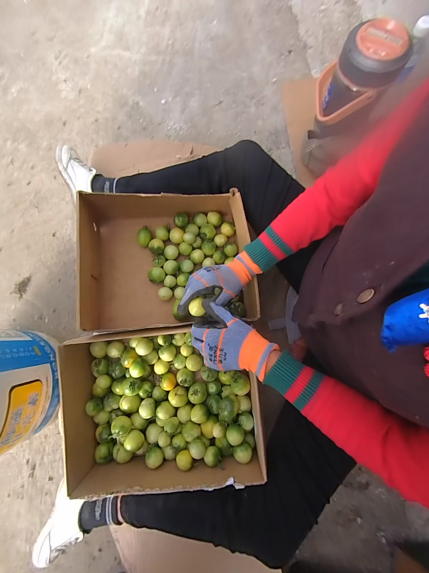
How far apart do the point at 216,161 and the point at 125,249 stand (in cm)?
28.4

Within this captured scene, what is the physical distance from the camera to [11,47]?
86.2 cm

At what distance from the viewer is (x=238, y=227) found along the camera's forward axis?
53.3 centimetres

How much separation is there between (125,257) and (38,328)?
34.9 cm

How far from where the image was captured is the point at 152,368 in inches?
20.39

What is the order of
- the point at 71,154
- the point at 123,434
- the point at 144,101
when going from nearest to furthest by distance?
the point at 123,434 → the point at 71,154 → the point at 144,101

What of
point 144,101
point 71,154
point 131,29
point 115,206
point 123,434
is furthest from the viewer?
point 131,29

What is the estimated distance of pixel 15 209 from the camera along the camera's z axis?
0.729 m

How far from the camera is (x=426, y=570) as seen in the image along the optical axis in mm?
459

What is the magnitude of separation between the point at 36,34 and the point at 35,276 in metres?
0.846

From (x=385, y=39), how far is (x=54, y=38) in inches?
40.22

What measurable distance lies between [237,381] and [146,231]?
381 mm

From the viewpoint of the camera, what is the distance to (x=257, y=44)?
0.790 meters

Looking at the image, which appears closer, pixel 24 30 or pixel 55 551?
pixel 55 551

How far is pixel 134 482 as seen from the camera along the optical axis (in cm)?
43.7

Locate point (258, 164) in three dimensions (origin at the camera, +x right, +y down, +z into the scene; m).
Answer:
(0.091, -0.253, 0.497)

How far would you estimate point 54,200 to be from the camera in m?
0.734

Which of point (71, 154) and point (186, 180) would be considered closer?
point (186, 180)

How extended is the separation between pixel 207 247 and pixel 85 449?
0.487m

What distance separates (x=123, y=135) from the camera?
768 millimetres

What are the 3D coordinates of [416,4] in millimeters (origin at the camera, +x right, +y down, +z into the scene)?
(494, -687, 586)

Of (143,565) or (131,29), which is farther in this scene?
(131,29)

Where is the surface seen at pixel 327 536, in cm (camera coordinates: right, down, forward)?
(25.9, 57.4, 55.2)
